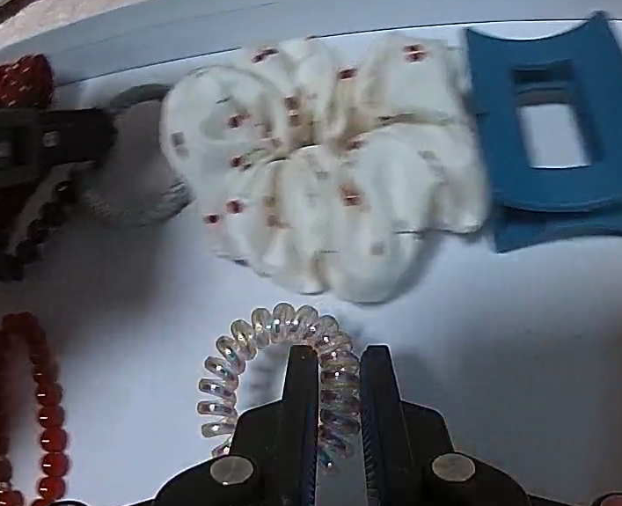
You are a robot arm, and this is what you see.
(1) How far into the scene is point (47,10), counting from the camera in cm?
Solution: 29.6
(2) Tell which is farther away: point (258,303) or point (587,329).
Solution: point (258,303)
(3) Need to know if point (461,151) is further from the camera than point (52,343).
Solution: nope
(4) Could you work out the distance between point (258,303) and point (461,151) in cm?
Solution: 7.2
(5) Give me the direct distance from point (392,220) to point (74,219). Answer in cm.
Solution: 13.1
